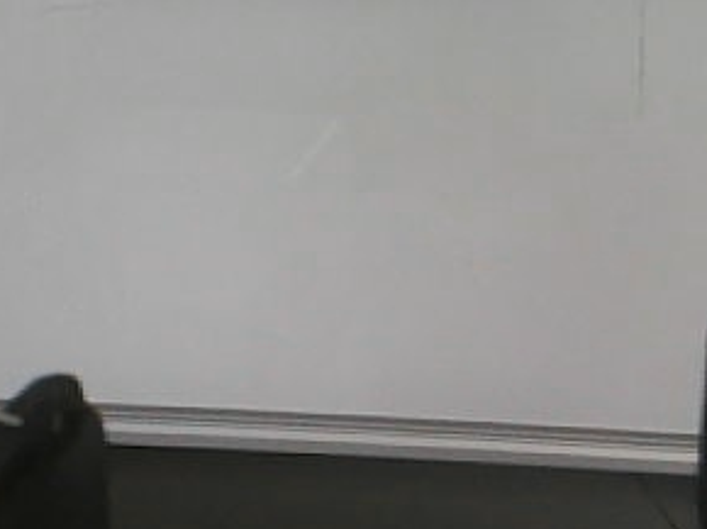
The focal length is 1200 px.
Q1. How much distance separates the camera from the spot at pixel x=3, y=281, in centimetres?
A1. Approx. 41.8 cm.

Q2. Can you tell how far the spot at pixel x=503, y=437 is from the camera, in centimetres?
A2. Approx. 43.6 cm.

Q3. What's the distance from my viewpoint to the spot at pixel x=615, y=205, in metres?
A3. Approx. 0.380 m.

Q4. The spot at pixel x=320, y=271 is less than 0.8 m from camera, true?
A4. Yes.

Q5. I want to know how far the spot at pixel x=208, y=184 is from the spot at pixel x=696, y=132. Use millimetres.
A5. Approx. 154 mm.

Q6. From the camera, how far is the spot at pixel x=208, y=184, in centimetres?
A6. Approx. 38.8 cm.

